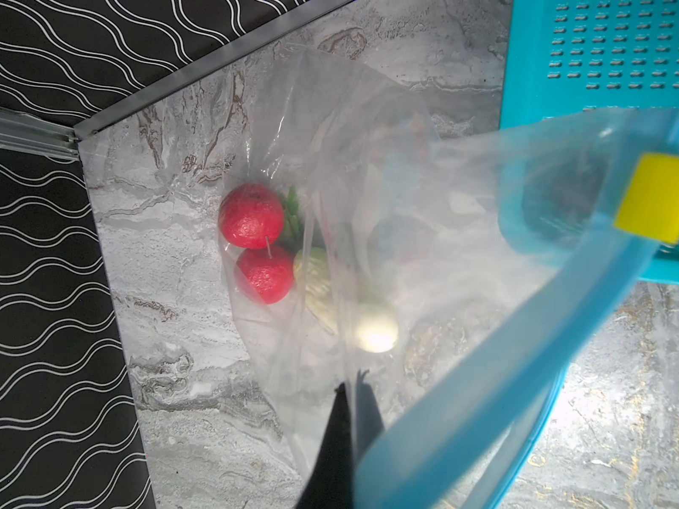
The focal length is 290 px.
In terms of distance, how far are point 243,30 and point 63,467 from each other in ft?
1.80

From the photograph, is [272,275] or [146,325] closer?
[272,275]

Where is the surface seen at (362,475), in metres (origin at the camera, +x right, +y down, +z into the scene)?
(0.005, 0.044, 0.062)

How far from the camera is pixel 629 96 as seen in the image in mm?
215

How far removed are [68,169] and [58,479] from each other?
1.287 ft

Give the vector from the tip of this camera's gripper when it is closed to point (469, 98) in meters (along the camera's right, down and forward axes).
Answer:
(0.118, -0.185, 0.159)

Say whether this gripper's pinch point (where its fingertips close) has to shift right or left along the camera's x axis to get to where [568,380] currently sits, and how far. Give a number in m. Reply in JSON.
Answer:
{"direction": "right", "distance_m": 0.202}

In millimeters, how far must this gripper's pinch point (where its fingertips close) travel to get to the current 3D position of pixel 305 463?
303

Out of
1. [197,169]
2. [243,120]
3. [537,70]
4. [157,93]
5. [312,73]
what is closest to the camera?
[537,70]

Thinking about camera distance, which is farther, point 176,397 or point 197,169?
point 176,397

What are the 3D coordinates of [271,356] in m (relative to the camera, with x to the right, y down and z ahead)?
(-0.078, 0.110, 0.345)

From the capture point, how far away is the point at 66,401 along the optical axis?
1.329 ft

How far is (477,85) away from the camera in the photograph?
25.3 centimetres

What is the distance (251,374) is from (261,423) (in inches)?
2.19

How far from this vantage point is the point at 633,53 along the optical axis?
8.34 inches

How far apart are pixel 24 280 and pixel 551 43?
2.102 ft

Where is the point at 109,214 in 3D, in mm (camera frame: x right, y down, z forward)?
(-308, -51, 403)

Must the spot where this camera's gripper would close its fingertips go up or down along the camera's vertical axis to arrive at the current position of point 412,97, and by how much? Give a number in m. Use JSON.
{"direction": "up", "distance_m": 0.192}

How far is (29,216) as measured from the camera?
40.8 centimetres

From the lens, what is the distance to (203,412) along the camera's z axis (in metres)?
0.38

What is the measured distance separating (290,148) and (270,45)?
4.40 inches

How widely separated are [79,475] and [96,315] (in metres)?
0.19

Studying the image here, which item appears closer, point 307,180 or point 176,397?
point 307,180

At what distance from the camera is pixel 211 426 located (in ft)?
1.24

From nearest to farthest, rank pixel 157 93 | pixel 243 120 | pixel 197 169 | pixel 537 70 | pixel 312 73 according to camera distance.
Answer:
pixel 537 70, pixel 312 73, pixel 243 120, pixel 197 169, pixel 157 93

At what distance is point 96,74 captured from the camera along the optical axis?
0.36 metres

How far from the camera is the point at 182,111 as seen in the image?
35.5 cm
